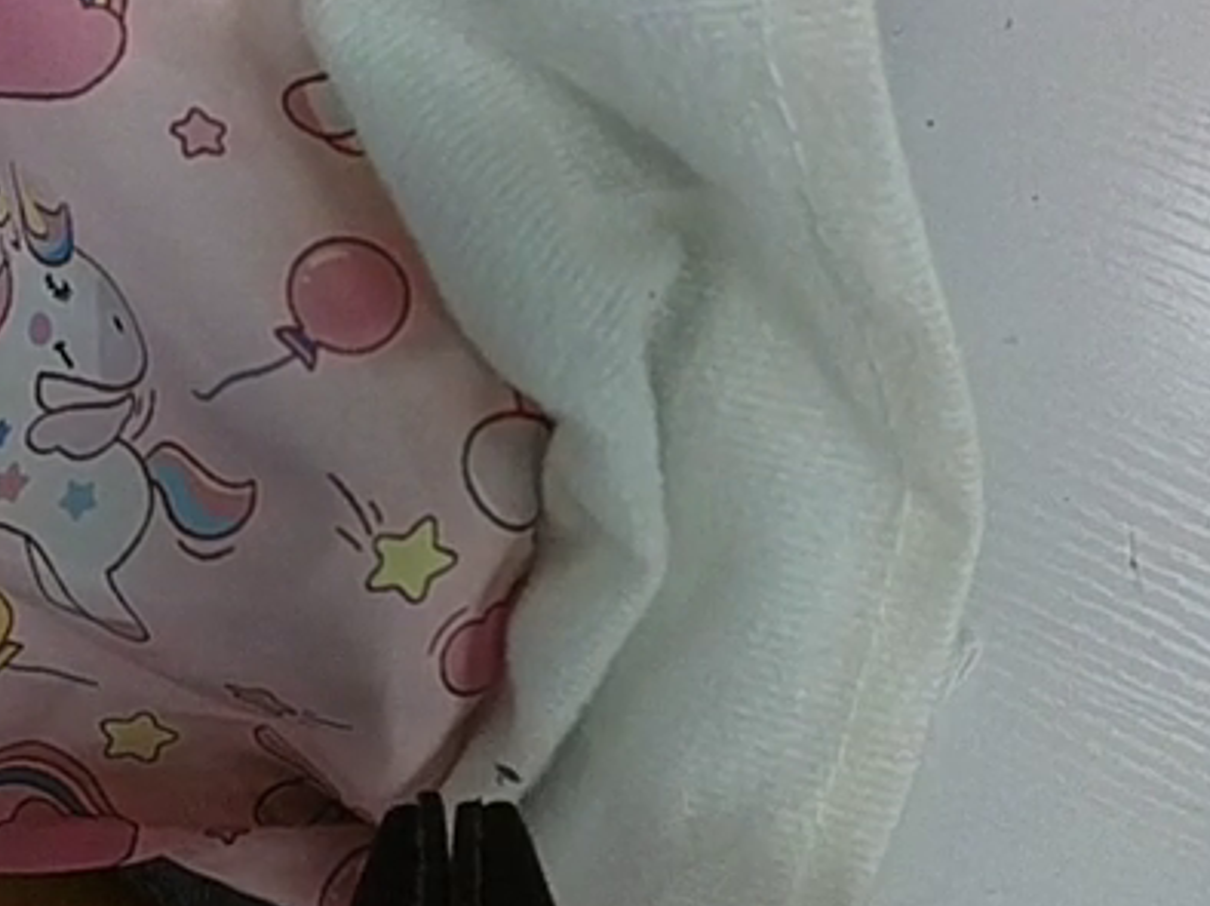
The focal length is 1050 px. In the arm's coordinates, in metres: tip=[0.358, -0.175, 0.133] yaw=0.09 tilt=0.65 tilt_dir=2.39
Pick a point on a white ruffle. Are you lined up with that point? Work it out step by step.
White ruffle: at (707, 271)
Spot straight below the gripper: (551, 771)
Gap right in the image ~ 0.017 m
Gap up in the image ~ 0.058 m
Image right, in the arm's axes = (cos(yaw), sin(yaw)) = (cos(0.09), sin(0.09)) = (0.996, 0.090)
Image up, in the arm's axes = (-sin(yaw), cos(yaw)) = (-0.090, 0.996)
Move = gap right * image right + gap up * image up = 0.017 * (0.996, 0.090) + 0.058 * (-0.090, 0.996) = (0.012, 0.059) m
New position = tip + move = (0.358, -0.175) + (0.012, 0.059) = (0.370, -0.116) m
Length of the move = sqrt(0.012**2 + 0.059**2) = 0.060 m
Lined up (within 0.02 m)? 0.060 >= 0.02, so no
